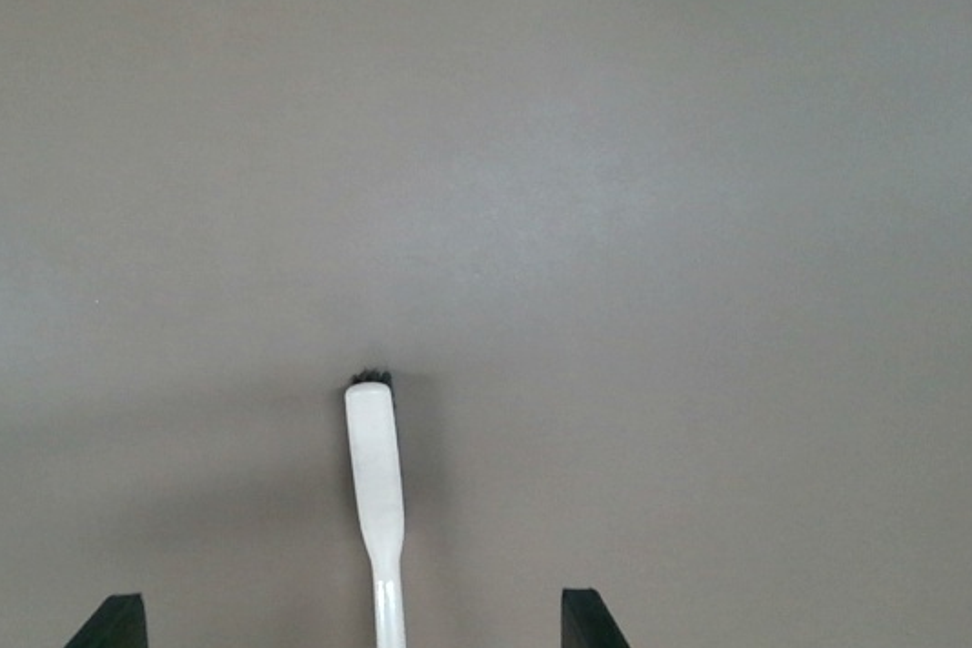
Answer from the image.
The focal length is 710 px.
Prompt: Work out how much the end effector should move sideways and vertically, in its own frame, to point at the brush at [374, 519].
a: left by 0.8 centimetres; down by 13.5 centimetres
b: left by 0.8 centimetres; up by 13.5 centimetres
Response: a

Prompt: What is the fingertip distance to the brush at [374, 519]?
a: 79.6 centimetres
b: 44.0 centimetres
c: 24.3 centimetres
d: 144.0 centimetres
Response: b

